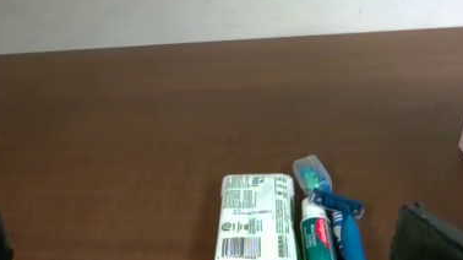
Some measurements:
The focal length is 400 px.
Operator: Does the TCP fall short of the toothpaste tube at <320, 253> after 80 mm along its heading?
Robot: yep
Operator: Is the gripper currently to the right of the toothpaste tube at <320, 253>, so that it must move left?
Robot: nope
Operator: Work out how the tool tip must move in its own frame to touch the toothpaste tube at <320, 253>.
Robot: right 77 mm, down 139 mm and forward 114 mm
